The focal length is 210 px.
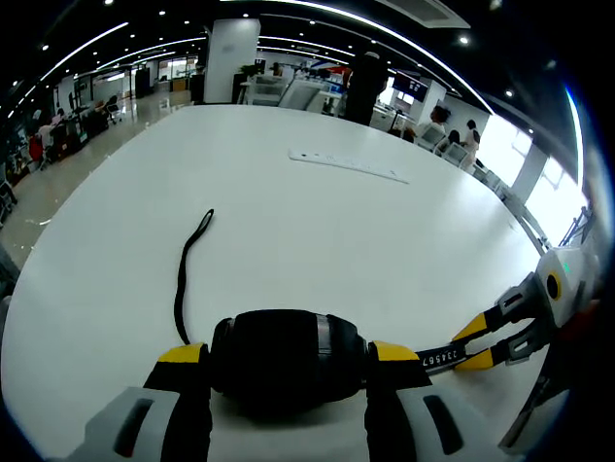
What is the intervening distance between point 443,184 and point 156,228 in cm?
77.7

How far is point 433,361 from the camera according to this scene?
0.456ft

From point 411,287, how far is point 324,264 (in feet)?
0.376

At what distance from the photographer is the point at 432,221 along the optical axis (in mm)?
361

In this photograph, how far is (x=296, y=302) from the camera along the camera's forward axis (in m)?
0.180

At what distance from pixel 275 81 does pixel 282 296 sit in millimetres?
3106

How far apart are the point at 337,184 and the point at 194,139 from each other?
34.7 cm

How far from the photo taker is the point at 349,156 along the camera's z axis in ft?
1.586

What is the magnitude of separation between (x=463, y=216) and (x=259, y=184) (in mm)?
529

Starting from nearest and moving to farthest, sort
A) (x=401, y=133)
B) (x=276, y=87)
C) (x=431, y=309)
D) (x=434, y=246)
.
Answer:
(x=431, y=309) < (x=434, y=246) < (x=276, y=87) < (x=401, y=133)

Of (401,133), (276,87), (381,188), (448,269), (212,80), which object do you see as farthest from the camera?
(212,80)

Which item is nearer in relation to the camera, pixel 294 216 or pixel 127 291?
pixel 127 291

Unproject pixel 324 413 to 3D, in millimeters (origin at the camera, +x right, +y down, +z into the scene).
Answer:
(16, 139, 111)

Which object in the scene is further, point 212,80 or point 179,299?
point 212,80

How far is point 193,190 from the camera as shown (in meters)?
0.264

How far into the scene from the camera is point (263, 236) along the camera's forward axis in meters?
0.229

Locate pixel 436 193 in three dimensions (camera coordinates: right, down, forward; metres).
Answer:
(0.367, -0.113, 0.495)

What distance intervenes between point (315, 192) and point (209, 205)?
161mm

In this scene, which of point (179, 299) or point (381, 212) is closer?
point (179, 299)

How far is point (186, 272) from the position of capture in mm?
172

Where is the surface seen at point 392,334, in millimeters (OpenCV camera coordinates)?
(87, 101, 175)

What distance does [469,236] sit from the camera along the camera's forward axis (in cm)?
37.6

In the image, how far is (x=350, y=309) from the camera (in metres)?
0.186
